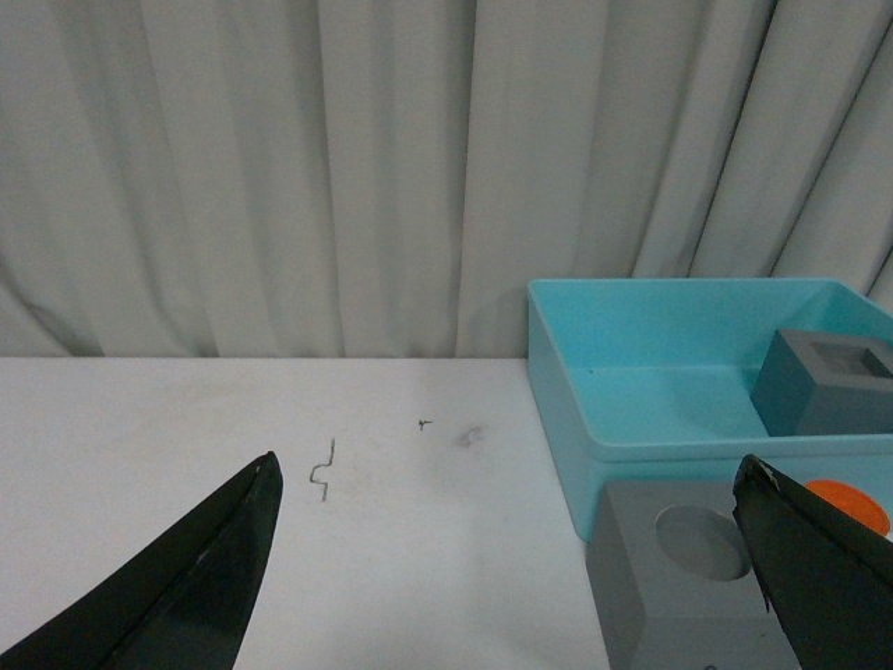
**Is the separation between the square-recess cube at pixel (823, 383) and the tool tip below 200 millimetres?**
No.

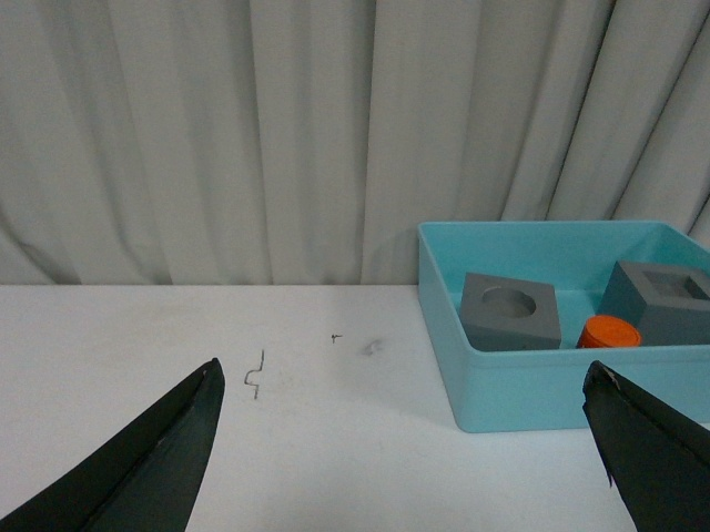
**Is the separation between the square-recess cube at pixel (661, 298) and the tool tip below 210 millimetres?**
No.

